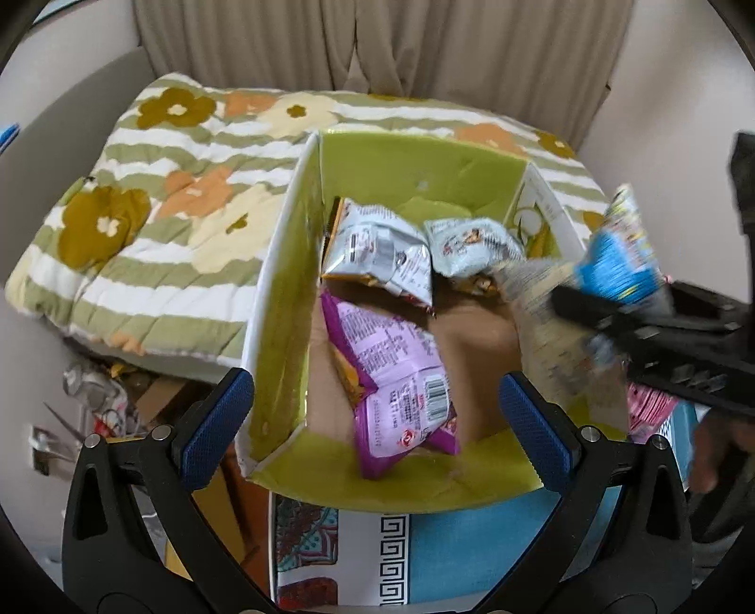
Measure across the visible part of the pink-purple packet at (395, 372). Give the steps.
Real size ≈ 6.1 cm
Edge pixels: (358, 382), (441, 362)
Size in pixels = √((441 − 358)² + (382 − 362)²) = 85 px
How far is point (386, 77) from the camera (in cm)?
90.5
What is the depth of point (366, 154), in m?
0.296
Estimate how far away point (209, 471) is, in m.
0.067
